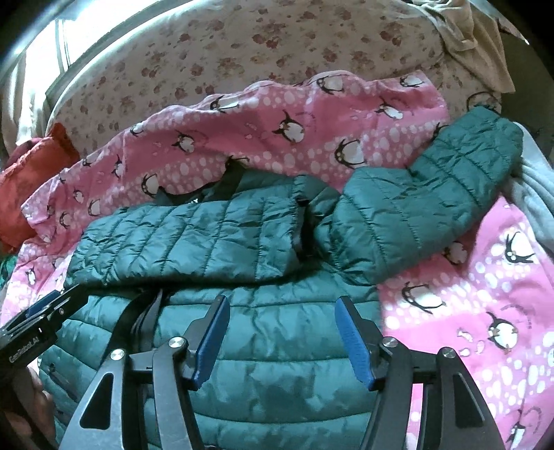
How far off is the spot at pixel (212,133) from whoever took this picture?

roughly 312 mm

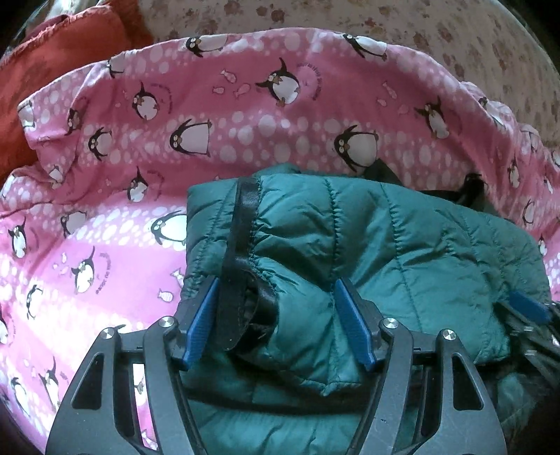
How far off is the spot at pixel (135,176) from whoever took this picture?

roughly 247 mm

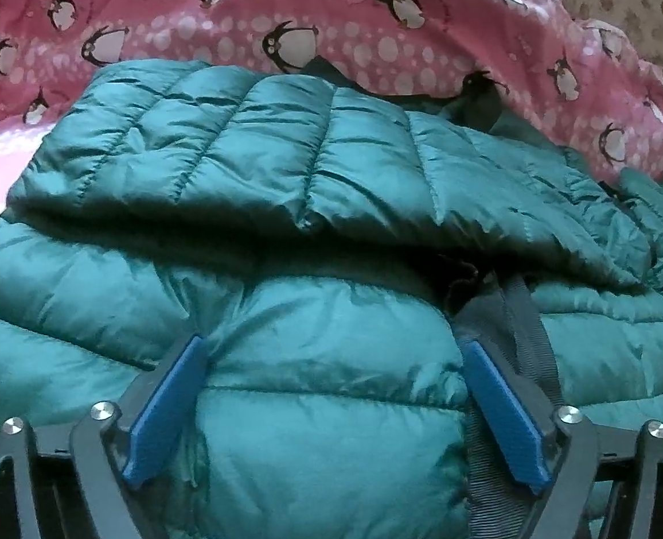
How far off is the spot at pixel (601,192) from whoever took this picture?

roughly 221 mm

